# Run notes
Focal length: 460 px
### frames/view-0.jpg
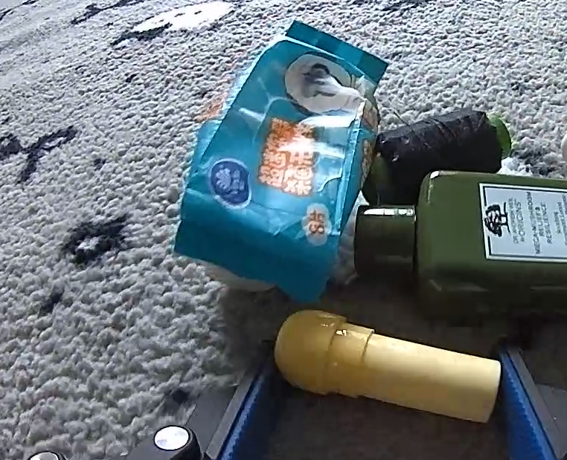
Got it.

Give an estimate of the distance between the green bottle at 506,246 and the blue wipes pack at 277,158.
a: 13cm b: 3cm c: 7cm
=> c
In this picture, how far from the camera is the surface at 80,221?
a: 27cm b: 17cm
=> b
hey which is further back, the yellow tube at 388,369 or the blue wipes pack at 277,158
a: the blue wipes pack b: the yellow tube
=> a
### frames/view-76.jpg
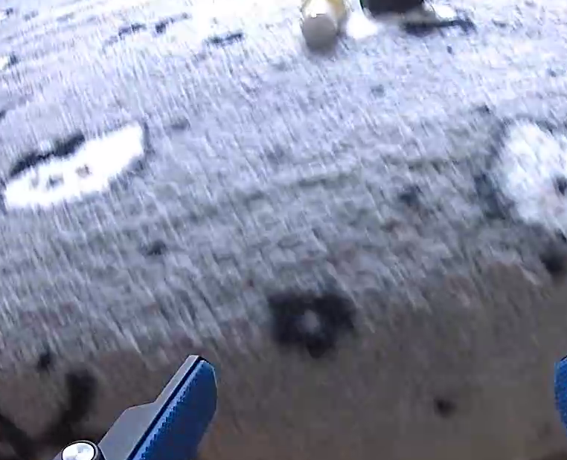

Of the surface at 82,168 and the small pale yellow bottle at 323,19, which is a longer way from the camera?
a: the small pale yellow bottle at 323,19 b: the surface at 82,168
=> a
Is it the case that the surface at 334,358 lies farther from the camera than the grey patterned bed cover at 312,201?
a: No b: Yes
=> a
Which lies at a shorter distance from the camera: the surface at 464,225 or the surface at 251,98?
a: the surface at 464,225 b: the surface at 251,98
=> a
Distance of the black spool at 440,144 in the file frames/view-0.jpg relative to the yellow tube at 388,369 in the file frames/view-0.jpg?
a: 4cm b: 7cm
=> b
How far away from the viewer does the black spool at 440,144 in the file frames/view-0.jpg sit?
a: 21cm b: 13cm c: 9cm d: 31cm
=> b
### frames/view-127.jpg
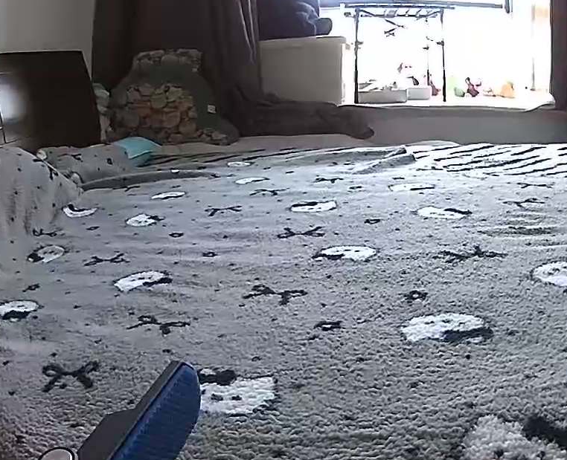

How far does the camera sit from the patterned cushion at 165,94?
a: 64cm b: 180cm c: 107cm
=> b
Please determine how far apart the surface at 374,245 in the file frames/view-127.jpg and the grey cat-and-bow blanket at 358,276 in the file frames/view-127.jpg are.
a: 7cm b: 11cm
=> b
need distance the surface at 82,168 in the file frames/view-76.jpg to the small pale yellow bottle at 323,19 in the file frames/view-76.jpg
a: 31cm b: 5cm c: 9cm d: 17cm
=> d
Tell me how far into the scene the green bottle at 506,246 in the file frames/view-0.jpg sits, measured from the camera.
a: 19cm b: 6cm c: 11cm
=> c
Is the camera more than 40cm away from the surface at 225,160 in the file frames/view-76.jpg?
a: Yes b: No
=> b
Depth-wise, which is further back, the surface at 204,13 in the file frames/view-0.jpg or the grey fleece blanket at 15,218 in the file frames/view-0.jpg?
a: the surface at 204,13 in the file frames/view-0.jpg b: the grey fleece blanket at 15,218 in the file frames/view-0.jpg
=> a
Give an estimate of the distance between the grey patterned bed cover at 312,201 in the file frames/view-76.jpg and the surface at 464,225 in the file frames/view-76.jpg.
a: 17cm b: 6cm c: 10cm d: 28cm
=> b
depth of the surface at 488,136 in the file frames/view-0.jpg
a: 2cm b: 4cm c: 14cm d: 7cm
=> c
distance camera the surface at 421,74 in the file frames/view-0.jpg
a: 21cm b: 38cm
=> a
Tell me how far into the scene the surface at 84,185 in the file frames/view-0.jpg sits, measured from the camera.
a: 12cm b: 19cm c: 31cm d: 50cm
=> b
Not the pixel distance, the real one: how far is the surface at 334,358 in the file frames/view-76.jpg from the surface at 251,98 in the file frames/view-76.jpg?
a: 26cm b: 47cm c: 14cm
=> c
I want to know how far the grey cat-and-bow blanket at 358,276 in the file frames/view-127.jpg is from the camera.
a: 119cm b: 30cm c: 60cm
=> c
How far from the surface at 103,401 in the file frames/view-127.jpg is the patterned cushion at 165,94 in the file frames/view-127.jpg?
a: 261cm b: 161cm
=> b
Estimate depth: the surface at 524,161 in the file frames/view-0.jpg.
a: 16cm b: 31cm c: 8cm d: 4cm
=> a
